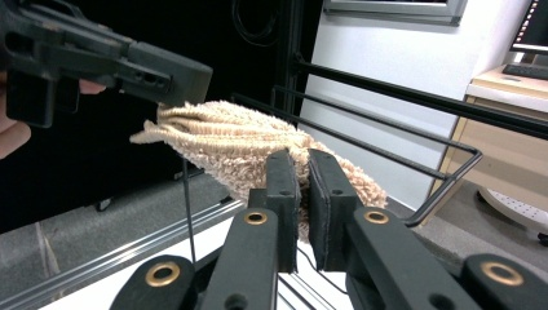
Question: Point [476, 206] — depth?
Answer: 1.56 m

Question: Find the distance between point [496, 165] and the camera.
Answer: 1.11 m

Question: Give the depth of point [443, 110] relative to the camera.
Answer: 0.89 m

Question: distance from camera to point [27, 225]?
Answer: 1.30 m

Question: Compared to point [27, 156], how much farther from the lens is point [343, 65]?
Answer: 0.37 m

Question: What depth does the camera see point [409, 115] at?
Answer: 1.28 m

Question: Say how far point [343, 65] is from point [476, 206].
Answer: 1.08 m

